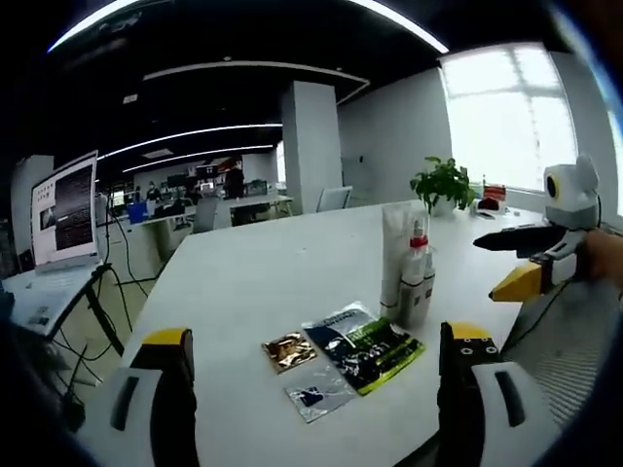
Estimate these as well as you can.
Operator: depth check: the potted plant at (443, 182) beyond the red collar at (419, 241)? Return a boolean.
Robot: true
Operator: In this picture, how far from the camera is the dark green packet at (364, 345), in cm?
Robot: approx. 24.8 cm
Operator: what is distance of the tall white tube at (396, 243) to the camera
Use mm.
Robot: approx. 261 mm
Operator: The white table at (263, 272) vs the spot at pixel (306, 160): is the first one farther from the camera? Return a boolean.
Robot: false
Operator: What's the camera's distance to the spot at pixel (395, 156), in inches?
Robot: approx. 110.6 in
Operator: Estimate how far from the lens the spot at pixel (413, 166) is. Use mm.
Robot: approx. 2583 mm
